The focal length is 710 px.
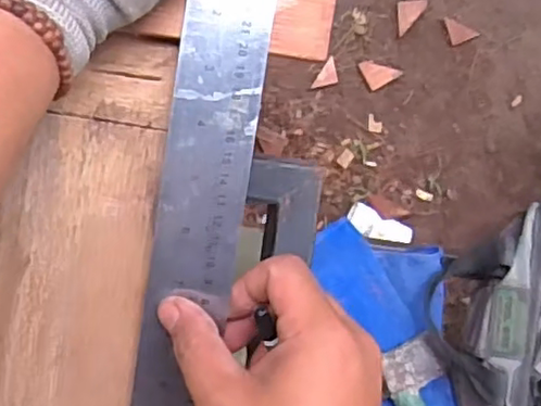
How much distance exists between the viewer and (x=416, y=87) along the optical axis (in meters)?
1.50

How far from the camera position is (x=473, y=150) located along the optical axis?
1513mm

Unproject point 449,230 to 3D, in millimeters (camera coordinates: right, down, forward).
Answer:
(391, 60, 1562)

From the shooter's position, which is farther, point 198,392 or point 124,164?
point 124,164

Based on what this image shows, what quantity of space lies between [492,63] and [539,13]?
0.461ft

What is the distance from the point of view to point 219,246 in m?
0.34

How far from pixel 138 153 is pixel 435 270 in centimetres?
59.9

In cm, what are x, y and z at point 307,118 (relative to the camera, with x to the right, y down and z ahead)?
(7.9, -17.8, 149.0)

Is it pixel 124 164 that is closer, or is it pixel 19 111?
pixel 19 111

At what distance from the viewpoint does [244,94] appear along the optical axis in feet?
1.06

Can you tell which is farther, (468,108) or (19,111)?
(468,108)

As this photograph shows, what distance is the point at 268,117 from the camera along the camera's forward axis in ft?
4.87

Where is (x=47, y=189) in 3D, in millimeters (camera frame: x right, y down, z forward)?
(-106, -7, 335)

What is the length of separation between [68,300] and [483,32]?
1334 mm

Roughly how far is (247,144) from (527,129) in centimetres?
131.5

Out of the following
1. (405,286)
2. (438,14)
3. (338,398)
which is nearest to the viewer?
(338,398)

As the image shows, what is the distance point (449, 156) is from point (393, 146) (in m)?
0.12

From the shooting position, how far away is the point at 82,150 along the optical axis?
1.095 ft

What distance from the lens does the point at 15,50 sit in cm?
24.2

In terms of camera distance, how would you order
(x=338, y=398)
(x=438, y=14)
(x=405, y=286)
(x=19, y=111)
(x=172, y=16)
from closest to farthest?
(x=19, y=111) < (x=338, y=398) < (x=172, y=16) < (x=405, y=286) < (x=438, y=14)

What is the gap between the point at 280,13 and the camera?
12.67 inches

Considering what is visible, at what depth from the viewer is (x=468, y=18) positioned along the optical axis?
1.49 metres

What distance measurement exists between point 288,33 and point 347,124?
119.3 cm
